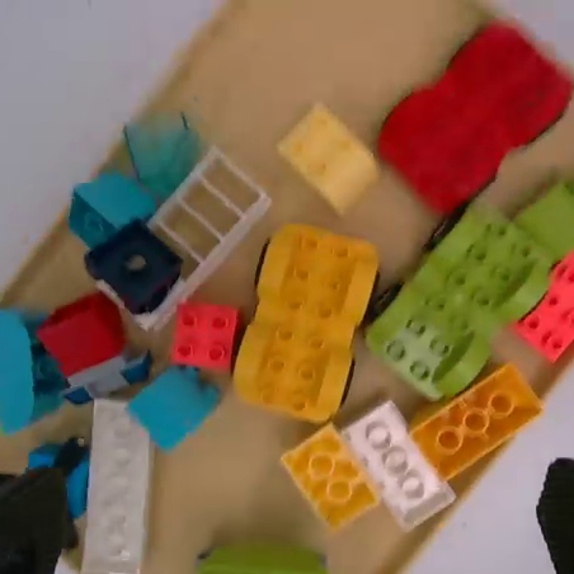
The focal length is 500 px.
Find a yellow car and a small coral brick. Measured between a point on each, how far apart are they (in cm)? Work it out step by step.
Yellow car: pixel (311, 280), depth ≈ 25.5 cm
Small coral brick: pixel (205, 338), depth ≈ 25.9 cm
Gap across the image ≈ 6.3 cm
Depth gap = 25.9 − 25.5 = 0.4 cm
Total distance = √(gap across the image² + depth gap²) = √(6.3² + 0.4²) = 6.3 cm
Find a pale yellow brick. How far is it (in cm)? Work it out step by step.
Position in the image: (327, 158)
Edge pixels: (297, 125), (365, 193)
Apparent size = √((365 − 297)² + (193 − 125)²) = 96 px
True size ≈ 5.1 cm
Depth = focal length × true size ÷ apparent size = 500 × 5.1 ÷ 96 = 26.6 cm
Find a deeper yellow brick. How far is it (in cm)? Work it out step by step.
Position in the image: (329, 475)
Edge pixels: (305, 439), (355, 517)
Apparent size = √((355 − 305)² + (517 − 439)²) = 93 px
True size ≈ 4.9 cm
Depth = focal length × true size ÷ apparent size = 500 × 4.9 ÷ 93 = 26.3 cm
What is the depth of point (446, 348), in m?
0.254
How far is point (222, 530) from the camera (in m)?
0.283
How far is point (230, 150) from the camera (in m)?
0.280
